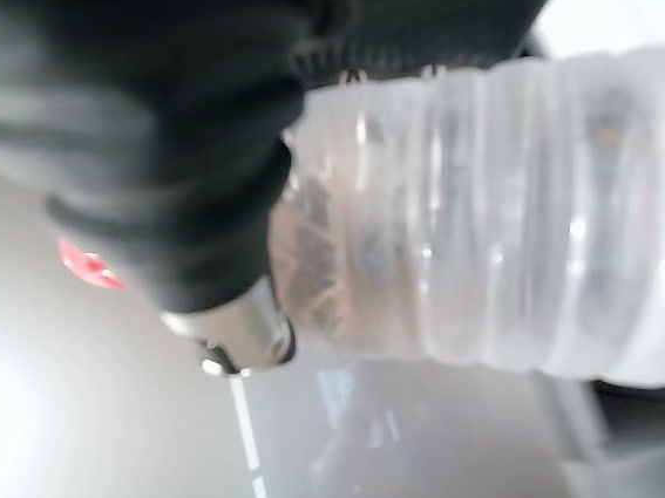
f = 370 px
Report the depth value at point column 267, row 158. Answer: 6.6 cm
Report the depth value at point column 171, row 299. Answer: 7.3 cm
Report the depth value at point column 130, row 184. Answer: 5.8 cm
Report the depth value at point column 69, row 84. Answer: 4.7 cm
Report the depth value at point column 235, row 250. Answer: 6.7 cm
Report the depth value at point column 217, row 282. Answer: 7.1 cm
